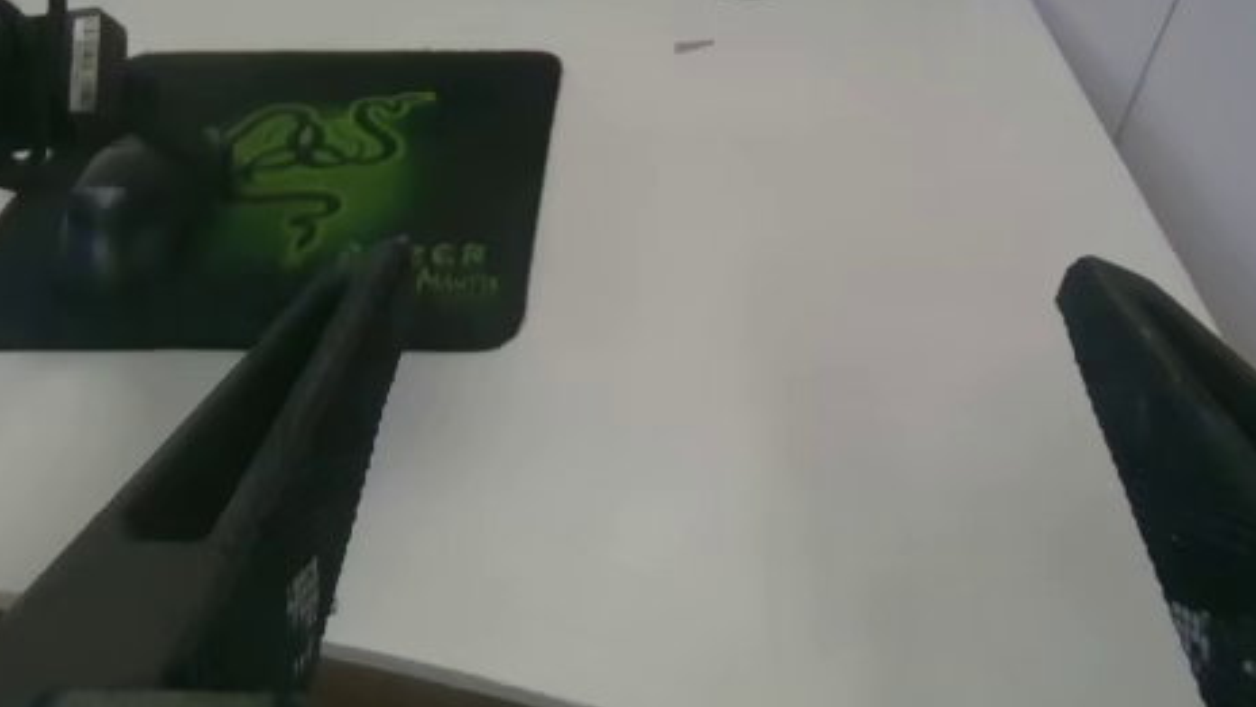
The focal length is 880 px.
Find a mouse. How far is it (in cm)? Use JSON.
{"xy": [136, 199], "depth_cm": 41.1}
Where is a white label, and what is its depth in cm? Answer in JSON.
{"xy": [87, 25], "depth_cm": 33.6}
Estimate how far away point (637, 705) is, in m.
0.28
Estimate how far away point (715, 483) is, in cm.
33.8
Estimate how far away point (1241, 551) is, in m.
0.09
